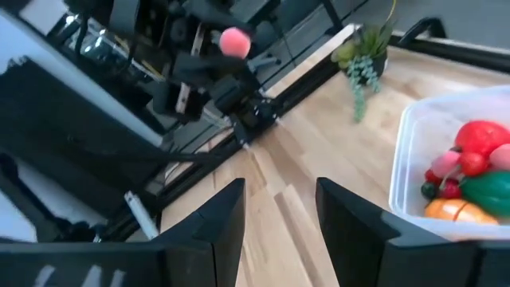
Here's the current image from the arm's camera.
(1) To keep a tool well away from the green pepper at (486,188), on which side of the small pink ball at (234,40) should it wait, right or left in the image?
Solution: left
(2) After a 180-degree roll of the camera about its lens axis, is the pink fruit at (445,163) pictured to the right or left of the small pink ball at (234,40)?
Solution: left
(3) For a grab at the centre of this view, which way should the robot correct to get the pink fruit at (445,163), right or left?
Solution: right
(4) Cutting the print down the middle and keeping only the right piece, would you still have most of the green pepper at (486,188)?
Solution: yes
